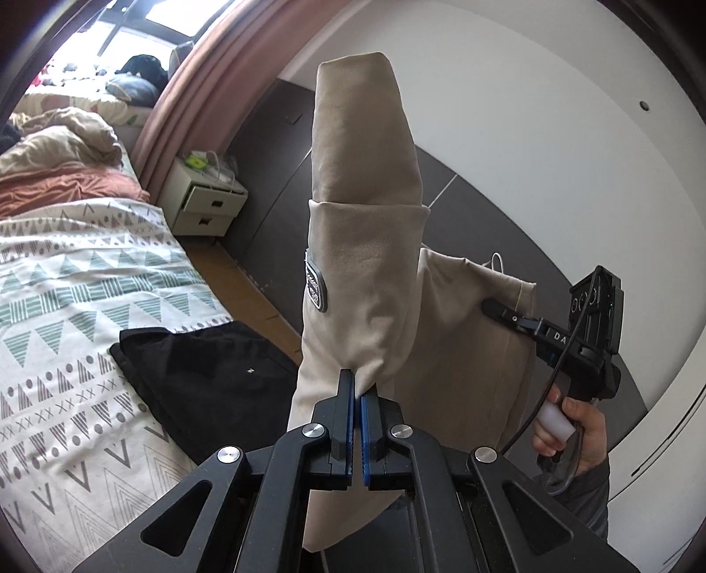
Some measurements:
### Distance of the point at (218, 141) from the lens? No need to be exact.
The depth is 1.32 metres.

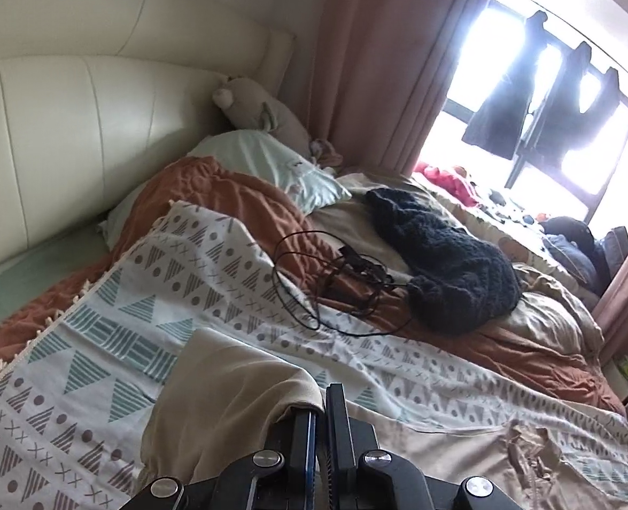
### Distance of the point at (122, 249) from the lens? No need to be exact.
The depth is 0.56 metres.

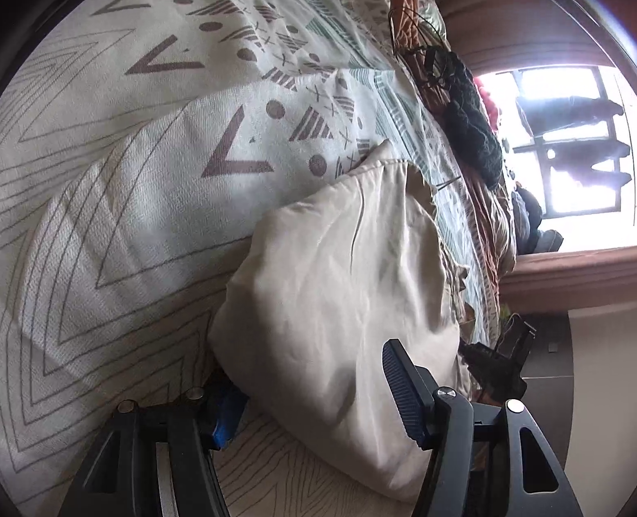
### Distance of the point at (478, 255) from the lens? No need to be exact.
The depth is 0.72 metres.

